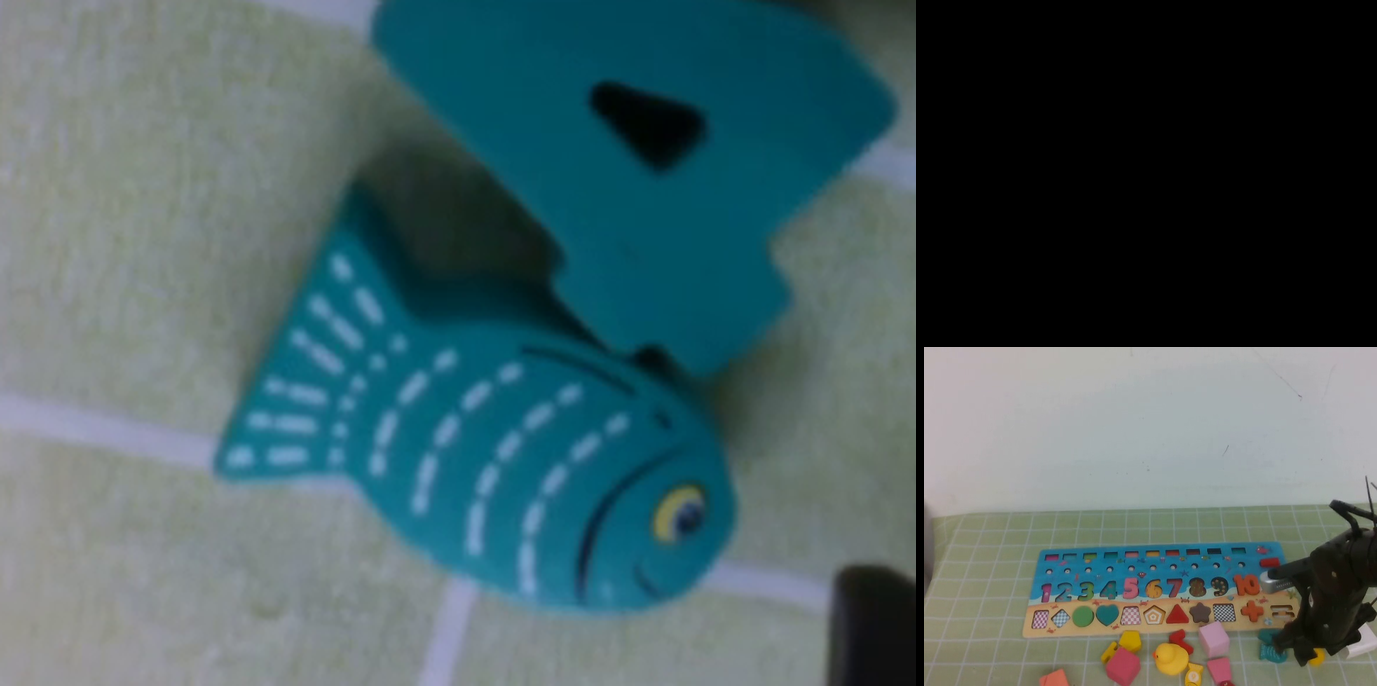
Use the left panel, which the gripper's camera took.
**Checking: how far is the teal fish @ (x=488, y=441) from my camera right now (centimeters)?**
13.2

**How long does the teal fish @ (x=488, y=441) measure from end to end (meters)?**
0.048

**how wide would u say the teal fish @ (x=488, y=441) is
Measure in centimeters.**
2.7

